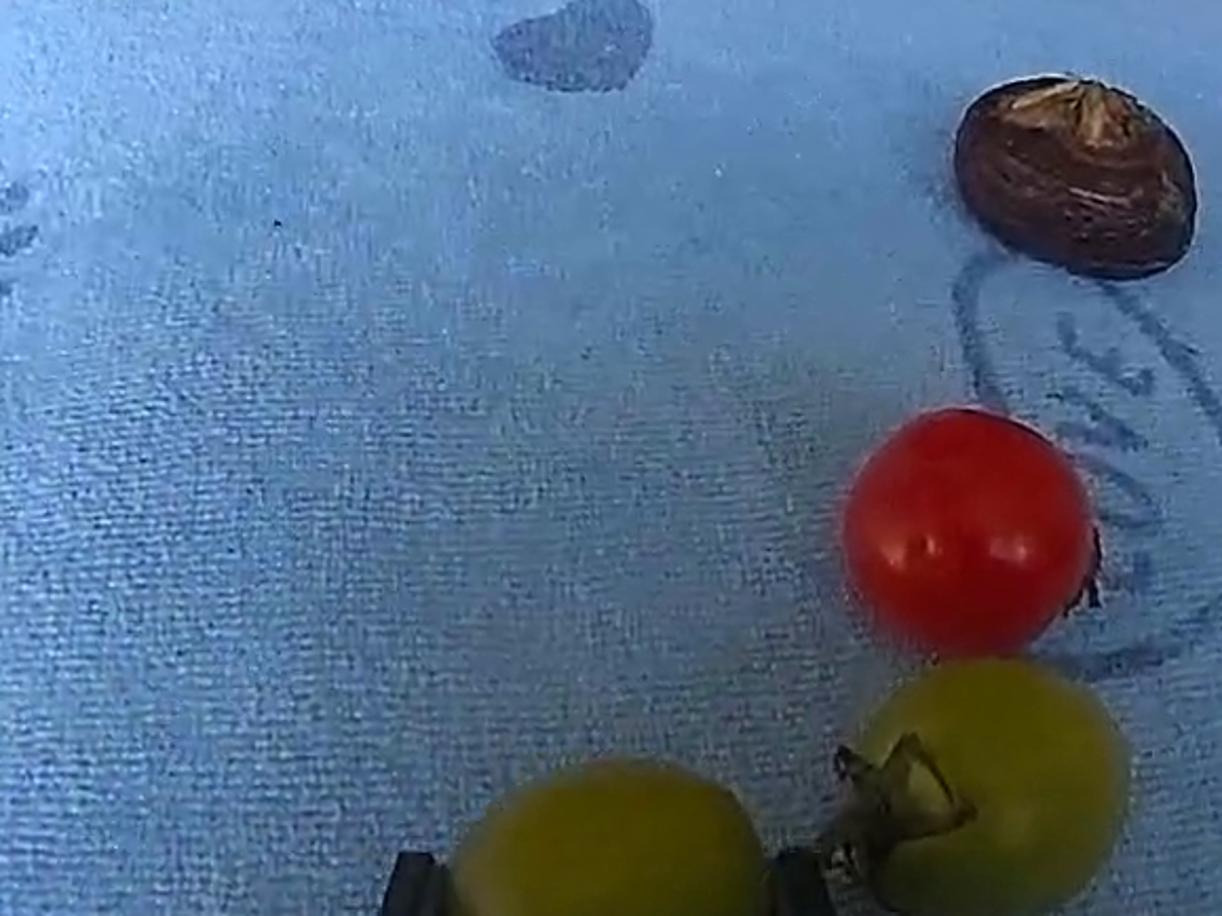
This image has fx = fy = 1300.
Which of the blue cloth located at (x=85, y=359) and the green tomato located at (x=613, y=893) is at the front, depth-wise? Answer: green tomato
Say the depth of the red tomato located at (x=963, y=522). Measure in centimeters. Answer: 14.2
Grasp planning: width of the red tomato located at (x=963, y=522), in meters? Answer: 0.029
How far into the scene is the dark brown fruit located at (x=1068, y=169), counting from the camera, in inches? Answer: 7.4
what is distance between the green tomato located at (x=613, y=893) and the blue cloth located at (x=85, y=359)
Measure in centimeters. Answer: 12.0
